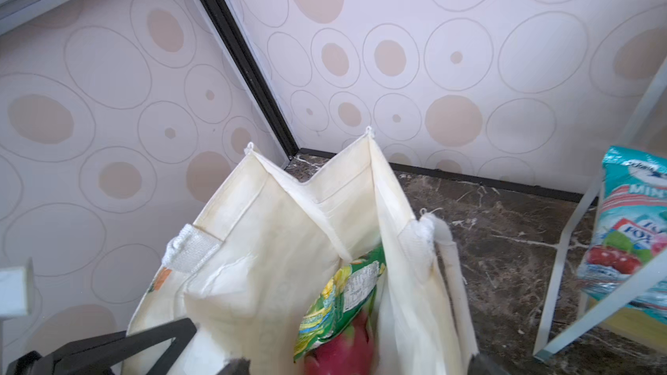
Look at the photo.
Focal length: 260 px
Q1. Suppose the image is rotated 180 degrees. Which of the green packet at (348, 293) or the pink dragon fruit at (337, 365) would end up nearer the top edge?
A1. the pink dragon fruit

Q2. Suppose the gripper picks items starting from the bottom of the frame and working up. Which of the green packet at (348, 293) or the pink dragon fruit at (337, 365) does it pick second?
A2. the green packet

